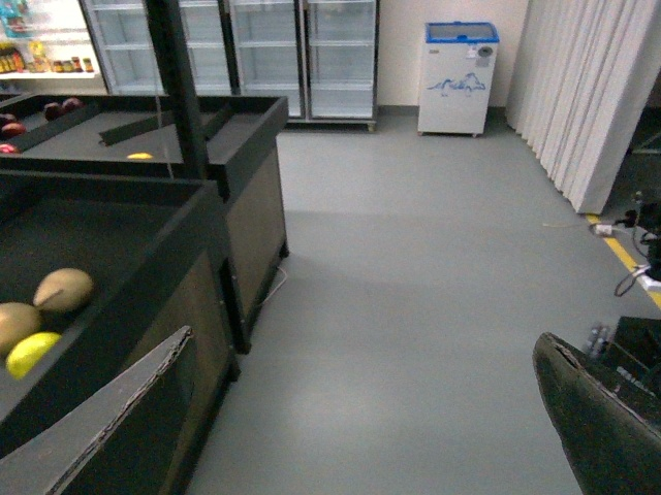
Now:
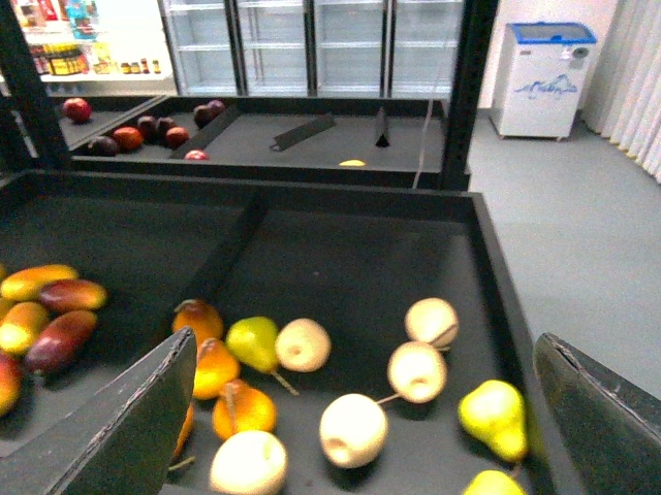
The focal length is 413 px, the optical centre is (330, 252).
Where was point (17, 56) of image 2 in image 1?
out of view
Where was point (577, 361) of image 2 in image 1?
on the gripper
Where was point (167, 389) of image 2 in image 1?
on the gripper
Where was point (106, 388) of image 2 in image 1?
on the gripper
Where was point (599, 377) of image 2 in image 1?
on the gripper
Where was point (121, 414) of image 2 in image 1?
on the gripper
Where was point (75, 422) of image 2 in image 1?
on the gripper
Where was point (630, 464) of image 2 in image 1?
on the gripper
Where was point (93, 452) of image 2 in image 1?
on the gripper
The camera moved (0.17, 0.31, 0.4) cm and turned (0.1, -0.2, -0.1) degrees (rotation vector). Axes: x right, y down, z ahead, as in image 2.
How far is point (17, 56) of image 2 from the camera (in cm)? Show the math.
Match in image 1: out of view, so can't triangulate
Depth ≈ 102.4 cm
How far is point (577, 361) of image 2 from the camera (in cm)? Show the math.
Match in image 1: it moves with the camera, so can't triangulate
Depth ≈ 8.6 cm
